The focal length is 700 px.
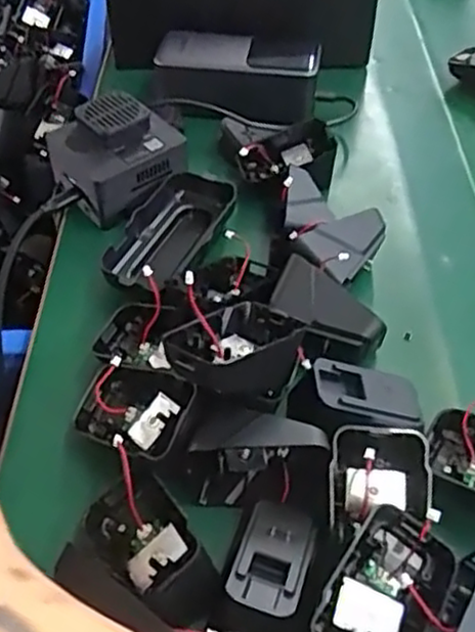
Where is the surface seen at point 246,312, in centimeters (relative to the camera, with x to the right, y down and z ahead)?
(0.5, -0.2, 38.0)

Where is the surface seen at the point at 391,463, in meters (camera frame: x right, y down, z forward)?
(0.071, 0.068, 0.335)

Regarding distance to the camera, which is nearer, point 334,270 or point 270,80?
point 334,270

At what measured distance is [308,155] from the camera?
507mm

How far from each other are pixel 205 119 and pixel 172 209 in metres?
0.106

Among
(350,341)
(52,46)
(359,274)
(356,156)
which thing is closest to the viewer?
(350,341)

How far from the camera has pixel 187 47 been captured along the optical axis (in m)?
0.556

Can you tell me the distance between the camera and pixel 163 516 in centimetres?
33.7

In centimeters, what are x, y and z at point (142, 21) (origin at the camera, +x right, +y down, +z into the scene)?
(-8.2, -25.5, 59.1)

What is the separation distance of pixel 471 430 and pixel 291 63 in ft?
1.086

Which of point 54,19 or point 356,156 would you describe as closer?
point 356,156

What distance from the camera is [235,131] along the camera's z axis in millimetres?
525

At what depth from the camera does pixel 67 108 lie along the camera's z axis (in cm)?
62.0

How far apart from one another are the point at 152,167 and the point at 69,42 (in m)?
0.404

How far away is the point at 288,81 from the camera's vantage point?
0.538 meters

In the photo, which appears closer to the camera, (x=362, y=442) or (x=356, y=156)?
(x=362, y=442)

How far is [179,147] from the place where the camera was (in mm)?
494

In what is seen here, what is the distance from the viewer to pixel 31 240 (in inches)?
21.29

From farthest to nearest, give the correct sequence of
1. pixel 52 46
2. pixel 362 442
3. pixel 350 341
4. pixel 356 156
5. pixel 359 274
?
1. pixel 52 46
2. pixel 356 156
3. pixel 359 274
4. pixel 350 341
5. pixel 362 442

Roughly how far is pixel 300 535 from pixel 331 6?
43.0cm

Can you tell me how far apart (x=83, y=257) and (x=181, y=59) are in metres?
0.192

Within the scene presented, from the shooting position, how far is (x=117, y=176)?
1.505ft

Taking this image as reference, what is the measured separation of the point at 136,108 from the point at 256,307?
19.2cm
